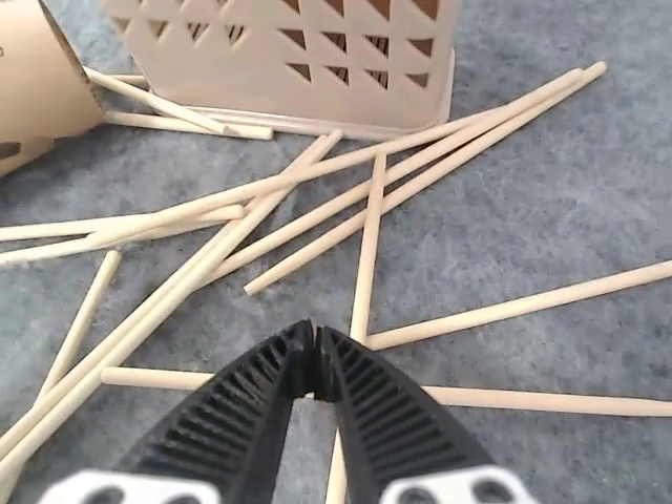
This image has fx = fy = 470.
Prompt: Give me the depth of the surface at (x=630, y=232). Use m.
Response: 0.190 metres.

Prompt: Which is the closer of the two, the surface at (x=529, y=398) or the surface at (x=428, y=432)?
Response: The surface at (x=428, y=432).

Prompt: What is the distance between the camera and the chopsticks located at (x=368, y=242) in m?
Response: 0.186 metres.

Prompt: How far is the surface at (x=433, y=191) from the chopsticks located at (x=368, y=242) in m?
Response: 0.040 metres.

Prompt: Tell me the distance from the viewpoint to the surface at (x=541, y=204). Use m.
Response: 0.197 metres.

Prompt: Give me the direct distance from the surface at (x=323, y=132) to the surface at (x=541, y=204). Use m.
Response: 0.100 metres.

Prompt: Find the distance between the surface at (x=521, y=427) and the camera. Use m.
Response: 0.158 metres.

